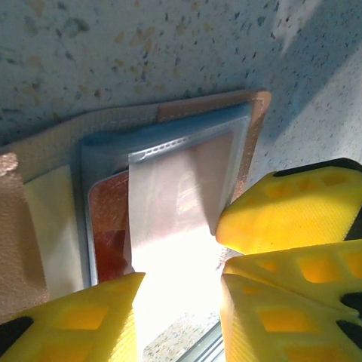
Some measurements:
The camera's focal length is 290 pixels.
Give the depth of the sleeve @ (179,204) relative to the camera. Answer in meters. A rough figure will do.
0.10m
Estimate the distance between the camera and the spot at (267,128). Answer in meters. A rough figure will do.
0.15m
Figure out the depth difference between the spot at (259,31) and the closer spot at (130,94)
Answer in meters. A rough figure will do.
0.03m
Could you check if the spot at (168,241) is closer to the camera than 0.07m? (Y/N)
N
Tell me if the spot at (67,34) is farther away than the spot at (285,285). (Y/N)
N
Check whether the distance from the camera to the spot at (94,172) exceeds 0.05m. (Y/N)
Y
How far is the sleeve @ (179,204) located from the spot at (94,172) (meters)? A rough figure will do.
0.03m
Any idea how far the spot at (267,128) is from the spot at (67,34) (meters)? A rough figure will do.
0.11m
